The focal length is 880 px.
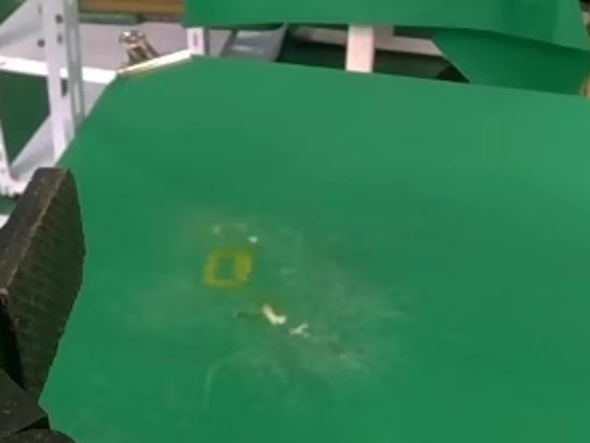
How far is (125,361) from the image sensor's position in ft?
1.725

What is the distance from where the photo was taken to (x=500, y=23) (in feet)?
4.417

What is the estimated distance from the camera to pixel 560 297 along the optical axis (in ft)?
1.935

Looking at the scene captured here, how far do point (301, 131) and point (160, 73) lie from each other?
149 mm

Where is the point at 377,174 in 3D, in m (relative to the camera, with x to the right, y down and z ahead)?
(0.064, -0.038, 0.681)

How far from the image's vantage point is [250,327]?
0.552 meters

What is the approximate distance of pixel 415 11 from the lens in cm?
136.6

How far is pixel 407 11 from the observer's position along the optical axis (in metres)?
1.369

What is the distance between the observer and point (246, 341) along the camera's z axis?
0.544 m

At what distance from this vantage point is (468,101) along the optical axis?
2.536 feet

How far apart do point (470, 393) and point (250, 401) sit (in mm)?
128

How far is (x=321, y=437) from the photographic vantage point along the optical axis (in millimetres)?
494

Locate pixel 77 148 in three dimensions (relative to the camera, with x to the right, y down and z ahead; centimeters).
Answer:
(-16.9, -5.8, 68.0)

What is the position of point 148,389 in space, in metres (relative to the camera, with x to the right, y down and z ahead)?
(-0.084, 0.095, 0.512)

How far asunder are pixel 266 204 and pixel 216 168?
5.7 centimetres

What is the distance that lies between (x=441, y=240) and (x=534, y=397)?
0.139 metres
